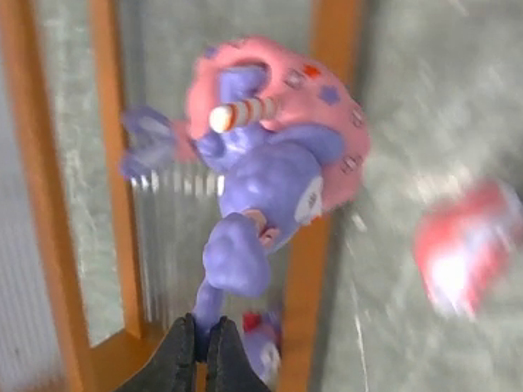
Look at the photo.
(1) The pink-red toy at column 467, row 237 — how wide is it in reality, in cm? Digits only.
Solution: 3.7
(2) The length of the pink-red toy at column 467, row 237 is what, in cm? Digits only.
Solution: 5.7
(3) What is the distance between the camera and the pink-red toy at column 467, row 237, in cm? Digits only.
Solution: 21.8
